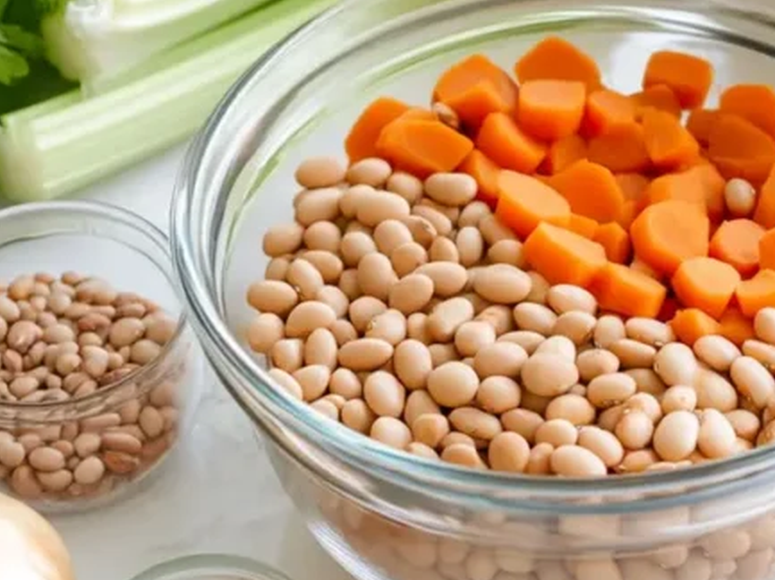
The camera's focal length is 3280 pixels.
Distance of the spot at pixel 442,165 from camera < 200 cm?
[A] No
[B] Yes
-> B
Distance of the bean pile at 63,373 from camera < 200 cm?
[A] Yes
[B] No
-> A
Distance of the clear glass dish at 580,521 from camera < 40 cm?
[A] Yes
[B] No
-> B
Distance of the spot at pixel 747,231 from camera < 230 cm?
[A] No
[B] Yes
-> B
